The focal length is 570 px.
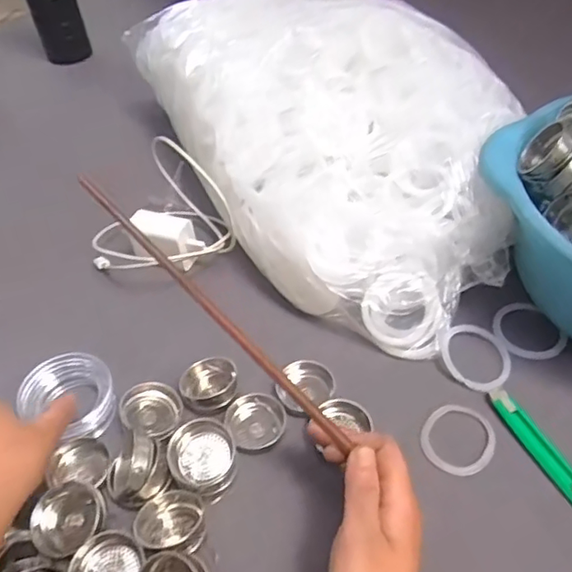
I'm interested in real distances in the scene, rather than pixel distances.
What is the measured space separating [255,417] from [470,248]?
221 millimetres

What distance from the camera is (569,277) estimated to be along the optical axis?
39.5cm

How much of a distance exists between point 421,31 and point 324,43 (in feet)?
0.296

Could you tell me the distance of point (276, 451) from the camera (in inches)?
16.39

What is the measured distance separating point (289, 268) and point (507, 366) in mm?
194

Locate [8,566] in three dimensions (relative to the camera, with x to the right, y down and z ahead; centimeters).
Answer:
(-16.9, 17.1, 34.9)

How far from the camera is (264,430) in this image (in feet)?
1.390

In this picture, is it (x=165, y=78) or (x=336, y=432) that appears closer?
(x=336, y=432)

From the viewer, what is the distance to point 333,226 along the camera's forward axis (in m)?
0.451

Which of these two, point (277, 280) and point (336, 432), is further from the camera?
point (277, 280)

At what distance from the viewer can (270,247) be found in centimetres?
48.0

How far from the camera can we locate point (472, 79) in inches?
19.96

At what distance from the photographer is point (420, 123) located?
494 millimetres

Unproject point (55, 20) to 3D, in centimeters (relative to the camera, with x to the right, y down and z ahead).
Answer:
(-34.0, -39.3, 84.2)

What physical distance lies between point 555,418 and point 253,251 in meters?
0.278

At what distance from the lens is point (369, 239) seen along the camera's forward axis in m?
0.448

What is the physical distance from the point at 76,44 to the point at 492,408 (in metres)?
0.798

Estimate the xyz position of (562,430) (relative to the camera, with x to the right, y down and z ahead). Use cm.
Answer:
(20.3, 10.6, 41.3)

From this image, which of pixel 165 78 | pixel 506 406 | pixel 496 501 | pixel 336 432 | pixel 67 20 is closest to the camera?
pixel 336 432

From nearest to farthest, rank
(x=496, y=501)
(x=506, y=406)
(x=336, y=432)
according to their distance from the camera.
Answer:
(x=336, y=432), (x=496, y=501), (x=506, y=406)

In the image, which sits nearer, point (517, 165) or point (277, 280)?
point (517, 165)

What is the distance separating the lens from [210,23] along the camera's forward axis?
57.8 centimetres

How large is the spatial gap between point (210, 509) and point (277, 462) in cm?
5.6
